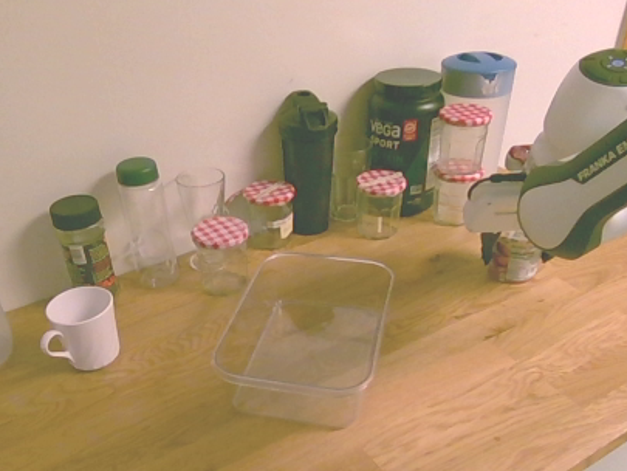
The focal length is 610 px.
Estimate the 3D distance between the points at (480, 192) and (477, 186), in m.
0.01
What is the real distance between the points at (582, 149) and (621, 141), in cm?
15.5
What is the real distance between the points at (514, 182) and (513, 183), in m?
0.005
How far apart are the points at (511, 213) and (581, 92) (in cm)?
19.4
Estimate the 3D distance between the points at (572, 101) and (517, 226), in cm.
21.0
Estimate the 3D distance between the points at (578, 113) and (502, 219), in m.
0.19
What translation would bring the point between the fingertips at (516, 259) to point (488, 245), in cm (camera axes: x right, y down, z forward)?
-5.9, -1.4, -5.2
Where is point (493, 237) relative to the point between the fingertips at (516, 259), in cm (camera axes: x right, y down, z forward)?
-5.9, -2.3, -6.8
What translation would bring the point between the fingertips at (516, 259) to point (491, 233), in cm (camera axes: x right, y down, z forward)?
-6.4, -2.8, -7.7
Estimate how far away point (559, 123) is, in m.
0.65
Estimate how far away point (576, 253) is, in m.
0.60
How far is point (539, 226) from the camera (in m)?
0.61
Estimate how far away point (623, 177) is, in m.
0.51
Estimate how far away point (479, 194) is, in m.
0.77
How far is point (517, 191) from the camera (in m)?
0.75
